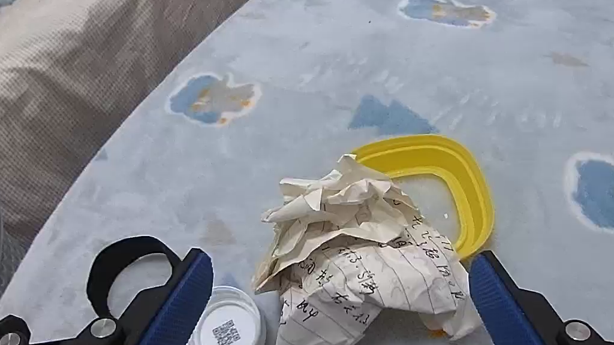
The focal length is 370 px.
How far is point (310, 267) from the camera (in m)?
0.127
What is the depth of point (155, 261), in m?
0.180
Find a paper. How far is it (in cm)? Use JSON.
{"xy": [356, 250], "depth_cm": 12.7}
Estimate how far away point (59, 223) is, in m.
0.208
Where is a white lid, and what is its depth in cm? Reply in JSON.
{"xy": [226, 339], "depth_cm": 14.6}
